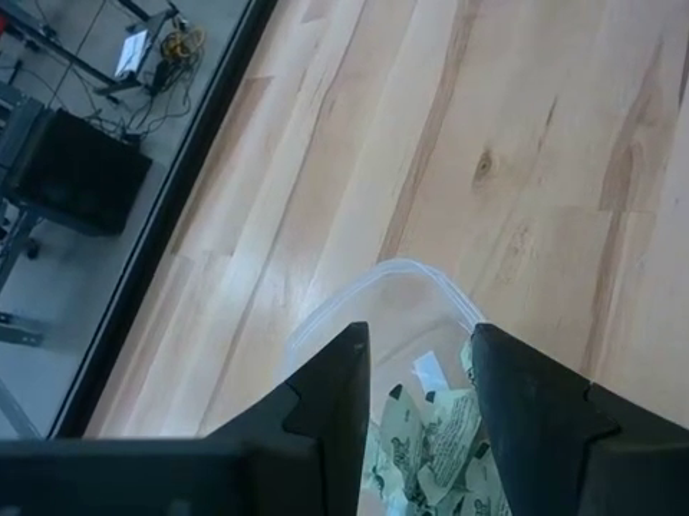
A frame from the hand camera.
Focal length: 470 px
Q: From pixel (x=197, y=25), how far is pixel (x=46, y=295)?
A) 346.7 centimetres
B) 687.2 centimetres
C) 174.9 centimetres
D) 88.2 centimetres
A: C
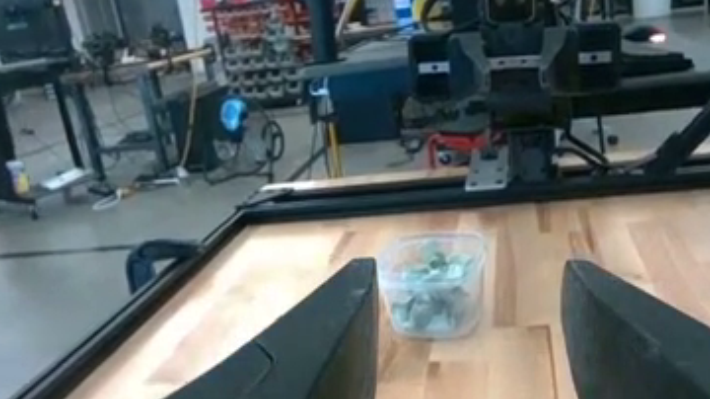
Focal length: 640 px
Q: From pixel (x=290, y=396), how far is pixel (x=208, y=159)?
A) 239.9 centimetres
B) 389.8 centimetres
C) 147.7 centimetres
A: B
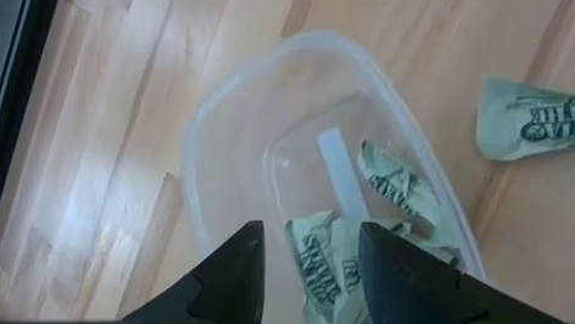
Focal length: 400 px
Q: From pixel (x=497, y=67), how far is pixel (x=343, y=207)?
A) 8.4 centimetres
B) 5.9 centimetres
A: A
